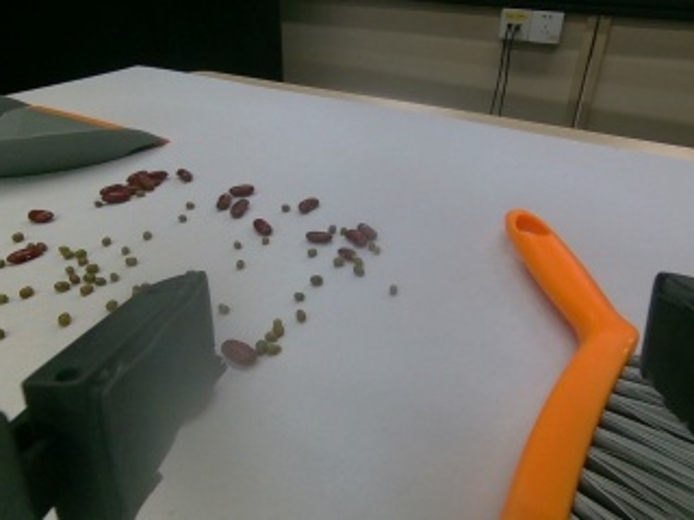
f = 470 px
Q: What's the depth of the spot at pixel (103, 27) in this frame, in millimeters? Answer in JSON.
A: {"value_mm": 1128}
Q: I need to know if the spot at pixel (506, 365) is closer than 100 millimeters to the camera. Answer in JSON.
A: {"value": false}
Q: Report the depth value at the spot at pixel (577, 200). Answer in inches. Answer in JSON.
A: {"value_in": 12}
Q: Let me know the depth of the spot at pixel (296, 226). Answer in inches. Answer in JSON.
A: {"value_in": 11}
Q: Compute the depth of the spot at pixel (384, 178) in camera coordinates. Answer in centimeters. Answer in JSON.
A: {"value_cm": 33}
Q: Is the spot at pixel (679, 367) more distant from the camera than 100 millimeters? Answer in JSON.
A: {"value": false}
